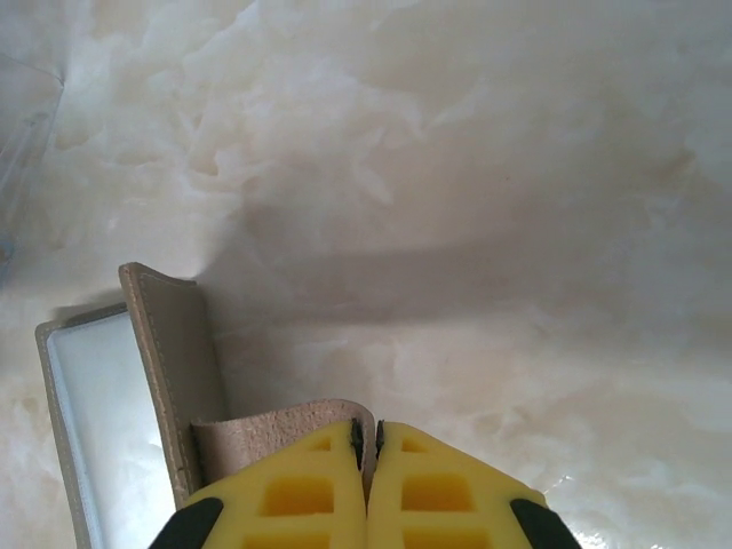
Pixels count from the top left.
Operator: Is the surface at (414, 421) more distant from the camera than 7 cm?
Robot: Yes
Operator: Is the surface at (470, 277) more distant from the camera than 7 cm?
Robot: Yes
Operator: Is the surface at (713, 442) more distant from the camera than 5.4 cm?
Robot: Yes
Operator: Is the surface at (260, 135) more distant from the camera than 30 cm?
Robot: No
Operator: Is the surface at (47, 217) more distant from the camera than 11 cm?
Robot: Yes
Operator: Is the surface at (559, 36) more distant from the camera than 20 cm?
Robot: No
